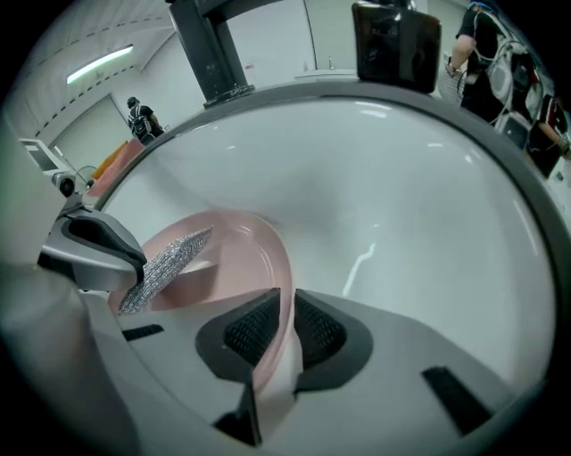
<question>In three-dimensional space, how far apart are the surface at (176, 125) and the surface at (302, 158)?
[A] 181 mm
[B] 416 mm
[C] 275 mm
[D] 630 mm</question>
<answer>[A]</answer>
<question>In three-dimensional space, how far apart are the surface at (360, 142) and the surface at (188, 125)?
[A] 903 mm
[B] 533 mm
[C] 314 mm
[D] 185 mm</question>
<answer>[D]</answer>
<question>In three-dimensional space, how far apart are the surface at (302, 195) and the surface at (224, 156)?
[A] 99 mm
[B] 48 mm</question>
<answer>[A]</answer>
